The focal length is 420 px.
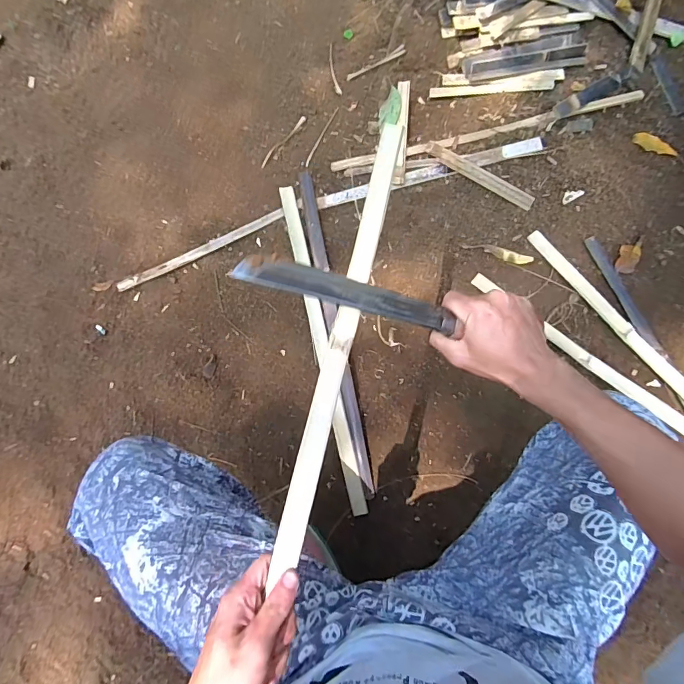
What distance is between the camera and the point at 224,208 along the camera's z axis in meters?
0.949

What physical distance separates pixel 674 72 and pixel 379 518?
118.2cm

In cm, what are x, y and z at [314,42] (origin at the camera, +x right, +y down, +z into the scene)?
(-6.8, -74.2, 99.1)

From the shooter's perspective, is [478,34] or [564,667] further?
[478,34]

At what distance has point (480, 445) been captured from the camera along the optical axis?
2.656 ft

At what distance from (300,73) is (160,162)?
1.323 ft

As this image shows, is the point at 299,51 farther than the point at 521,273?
Yes

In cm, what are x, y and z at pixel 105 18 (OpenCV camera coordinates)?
(-66.0, -90.3, 112.2)

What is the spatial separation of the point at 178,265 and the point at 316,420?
666 mm

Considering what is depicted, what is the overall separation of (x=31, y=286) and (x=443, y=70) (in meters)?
1.057

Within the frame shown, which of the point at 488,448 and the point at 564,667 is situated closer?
the point at 564,667

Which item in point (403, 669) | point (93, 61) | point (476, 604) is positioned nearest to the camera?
point (403, 669)

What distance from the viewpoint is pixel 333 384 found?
1.386 ft

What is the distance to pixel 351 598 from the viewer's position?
1.789ft

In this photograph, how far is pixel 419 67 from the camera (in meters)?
0.890

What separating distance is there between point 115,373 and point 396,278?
0.632m

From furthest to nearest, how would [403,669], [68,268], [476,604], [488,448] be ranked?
[68,268] → [488,448] → [476,604] → [403,669]

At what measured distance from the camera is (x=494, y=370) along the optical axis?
16.70 inches

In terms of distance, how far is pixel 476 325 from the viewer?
1.377 ft

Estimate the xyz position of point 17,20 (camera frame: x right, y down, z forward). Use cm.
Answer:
(-91.5, -90.8, 114.1)

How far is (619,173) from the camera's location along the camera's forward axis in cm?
87.3

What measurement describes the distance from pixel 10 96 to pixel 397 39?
1038 mm

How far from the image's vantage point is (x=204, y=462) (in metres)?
0.576
